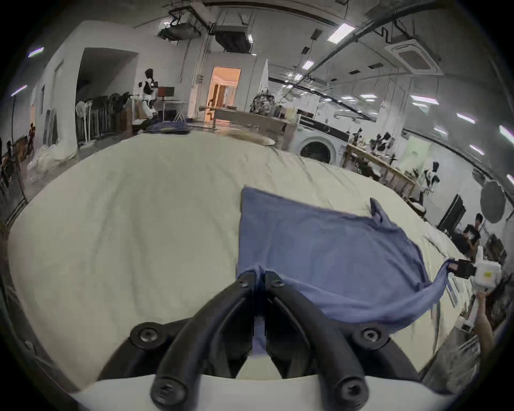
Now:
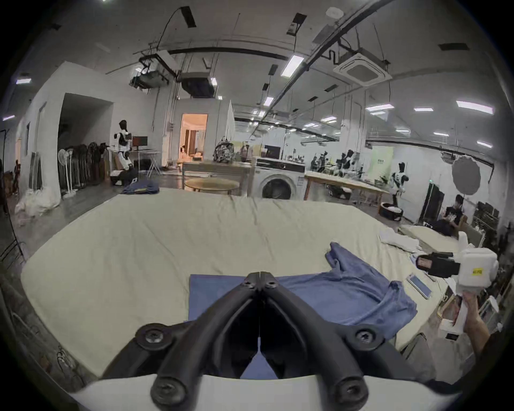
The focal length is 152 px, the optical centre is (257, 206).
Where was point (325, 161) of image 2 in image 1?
[358, 138]
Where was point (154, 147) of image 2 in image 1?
[181, 97]
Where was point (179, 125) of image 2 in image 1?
[209, 78]
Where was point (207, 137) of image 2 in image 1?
[239, 92]
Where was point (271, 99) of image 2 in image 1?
[311, 63]
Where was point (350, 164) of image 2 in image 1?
[386, 147]
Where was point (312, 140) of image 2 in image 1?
[346, 114]
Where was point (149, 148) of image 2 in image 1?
[175, 99]
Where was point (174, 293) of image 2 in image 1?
[221, 269]
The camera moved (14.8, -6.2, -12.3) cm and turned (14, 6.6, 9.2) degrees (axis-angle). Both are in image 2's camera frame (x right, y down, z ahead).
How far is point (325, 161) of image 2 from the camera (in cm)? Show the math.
In image 1: (358, 138)
Lens distortion: too large to triangulate
Estimated depth ≈ 649.9 cm
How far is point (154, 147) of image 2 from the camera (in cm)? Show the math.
In image 1: (181, 97)
Lens distortion: too large to triangulate
Estimated depth ≈ 482.5 cm
